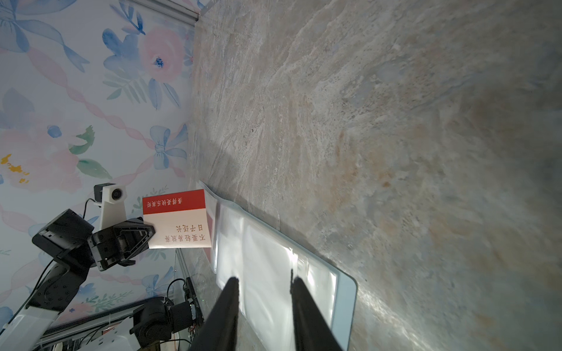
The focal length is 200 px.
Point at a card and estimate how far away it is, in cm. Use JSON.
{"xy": [176, 212], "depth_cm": 34.4}
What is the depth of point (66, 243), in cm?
36.6
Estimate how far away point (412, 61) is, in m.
0.14
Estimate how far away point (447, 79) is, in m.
0.12
